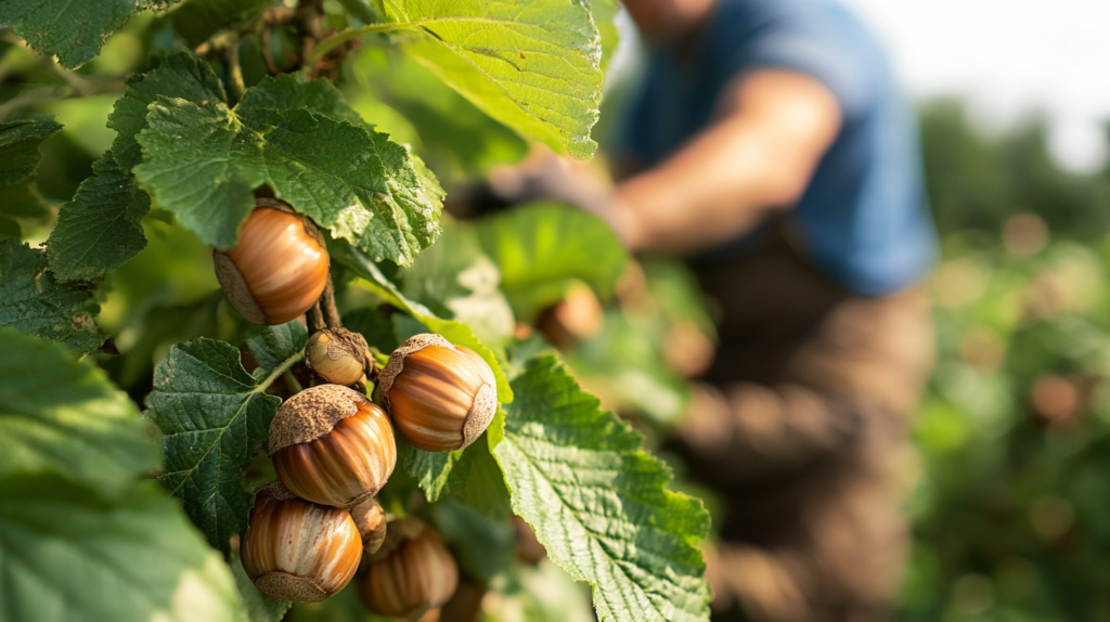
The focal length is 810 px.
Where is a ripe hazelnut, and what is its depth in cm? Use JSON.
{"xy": [273, 266], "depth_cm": 13.0}
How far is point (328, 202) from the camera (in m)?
0.131
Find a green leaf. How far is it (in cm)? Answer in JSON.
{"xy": [292, 165], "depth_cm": 13.5}
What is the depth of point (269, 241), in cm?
13.1
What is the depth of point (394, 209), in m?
0.136
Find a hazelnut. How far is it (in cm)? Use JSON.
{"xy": [332, 445], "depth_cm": 13.0}
